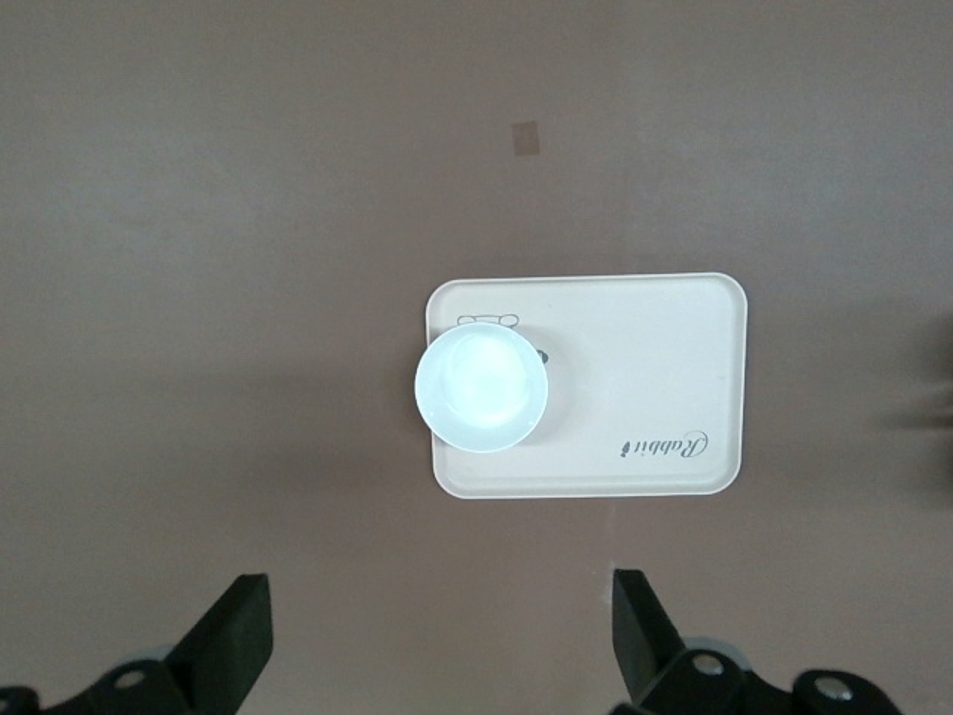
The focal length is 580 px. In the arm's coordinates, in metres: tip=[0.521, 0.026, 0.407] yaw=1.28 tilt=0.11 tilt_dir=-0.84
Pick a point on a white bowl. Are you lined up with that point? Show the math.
White bowl: at (481, 386)
Where the gripper would land: (493, 356)
Error right in the image ~ -0.012 m
Error up in the image ~ -0.030 m
Image right, in the arm's axes = (cos(yaw), sin(yaw)) = (cos(1.28), sin(1.28)) = (0.287, 0.958)
Image up, in the arm's axes = (-sin(yaw), cos(yaw)) = (-0.958, 0.287)
Move = error right * image right + error up * image up = -0.012 * (0.287, 0.958) + (-0.030) * (-0.958, 0.287) = (0.025, -0.020) m
New position = tip + move = (0.521, 0.026) + (0.025, -0.020) = (0.546, 0.006) m
Distance to move = sqrt(0.025**2 + (-0.020)**2) = 0.032 m
Lined up (within 0.02 m)? 0.032 >= 0.02, so no
